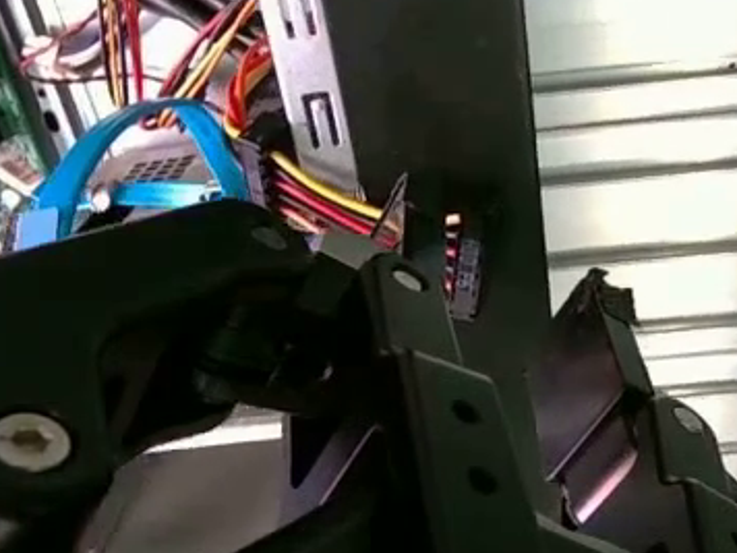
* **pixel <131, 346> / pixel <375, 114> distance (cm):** 9.2
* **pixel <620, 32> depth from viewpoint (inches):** 13.0
